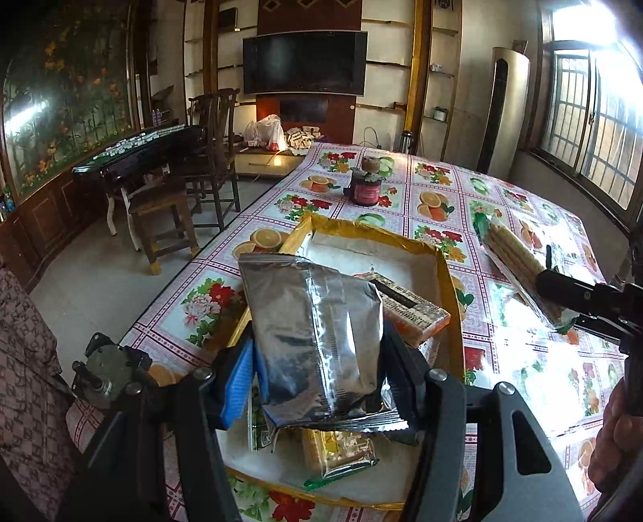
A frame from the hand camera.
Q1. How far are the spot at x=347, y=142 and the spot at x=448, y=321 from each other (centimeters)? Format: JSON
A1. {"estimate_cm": 244.5}

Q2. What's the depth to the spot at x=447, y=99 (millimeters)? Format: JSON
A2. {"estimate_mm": 1638}

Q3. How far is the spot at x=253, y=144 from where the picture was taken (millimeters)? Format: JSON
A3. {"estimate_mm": 2200}

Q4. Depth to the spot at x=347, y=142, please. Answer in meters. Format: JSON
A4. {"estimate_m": 2.279}

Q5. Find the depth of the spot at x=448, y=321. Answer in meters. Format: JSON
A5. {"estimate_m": 0.207}

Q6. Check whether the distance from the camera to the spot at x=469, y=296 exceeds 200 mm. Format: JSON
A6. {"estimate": true}

